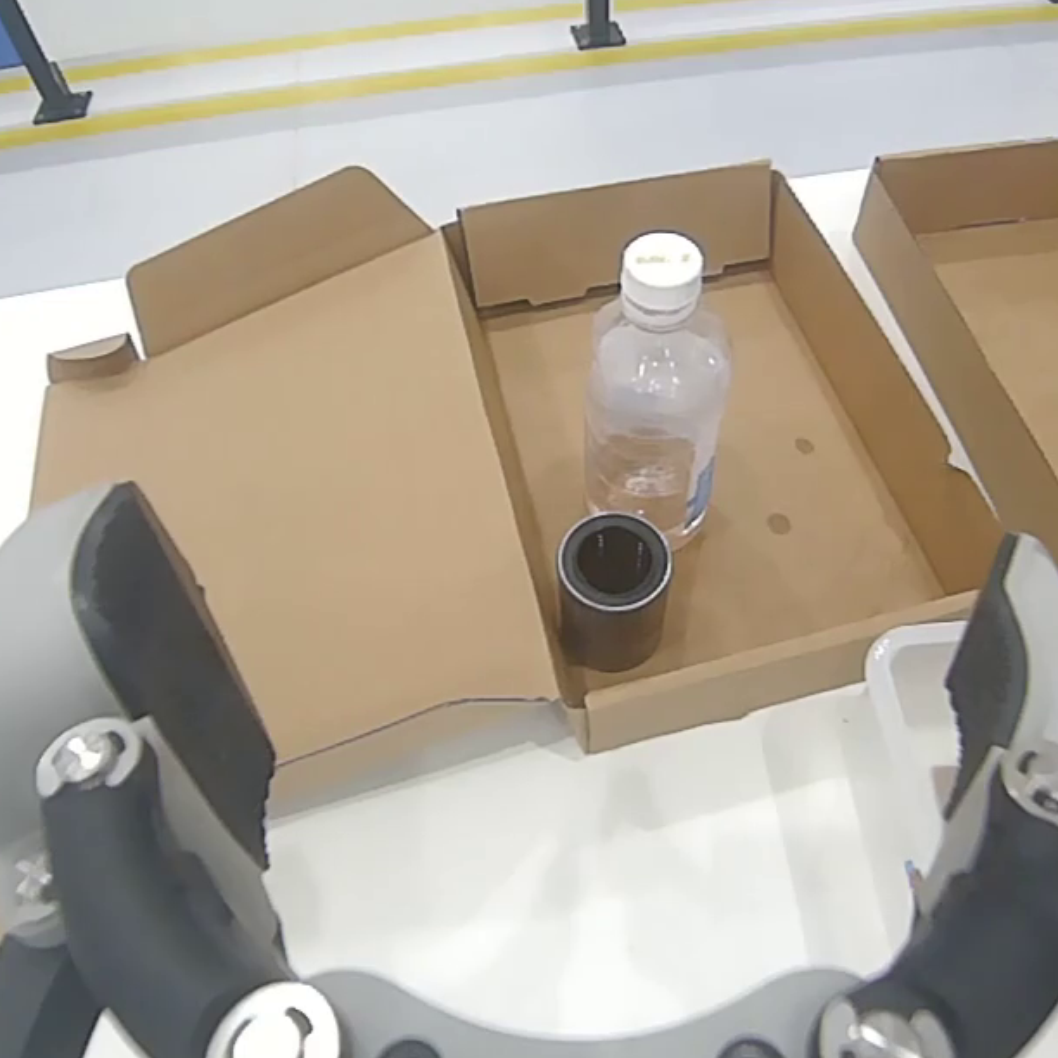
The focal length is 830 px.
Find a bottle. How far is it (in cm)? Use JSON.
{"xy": [661, 367], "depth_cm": 33.4}
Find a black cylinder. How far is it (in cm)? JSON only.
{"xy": [616, 564], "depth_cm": 38.3}
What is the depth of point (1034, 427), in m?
0.490
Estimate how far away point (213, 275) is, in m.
0.497
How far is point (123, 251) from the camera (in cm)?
187.5
